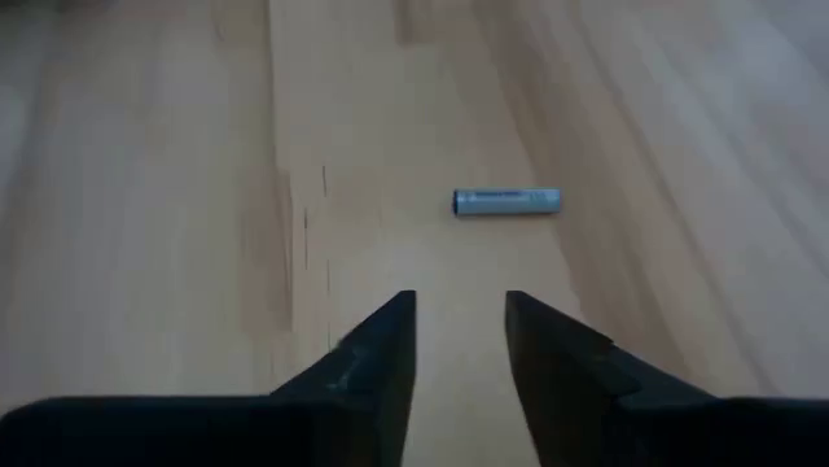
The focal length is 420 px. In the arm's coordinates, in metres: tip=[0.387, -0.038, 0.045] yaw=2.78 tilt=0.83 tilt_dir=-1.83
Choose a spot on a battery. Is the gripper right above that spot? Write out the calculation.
Battery: pixel (504, 201)
Where the gripper would land: (462, 349)
Offset right in the picture ≈ 0.020 m
Offset up in the picture ≈ 0.058 m
Picture right, in the arm's axes = (cos(yaw), sin(yaw)) = (cos(2.78), sin(2.78)) = (-0.935, 0.354)
Picture up, in the arm's axes = (-sin(yaw), cos(yaw)) = (-0.354, -0.935)
Move = offset right × picture right + offset up × picture up = 0.020 × (-0.935, 0.354) + 0.058 × (-0.354, -0.935) = (-0.039, -0.047) m
Goal = tip + move = (0.387, -0.038) + (-0.039, -0.047) = (0.348, -0.085) m
Length of the move = √((-0.039)² + (-0.047)²) = 0.061 m
Lined up (within 0.02 m)? 0.061 ≥ 0.02, so no
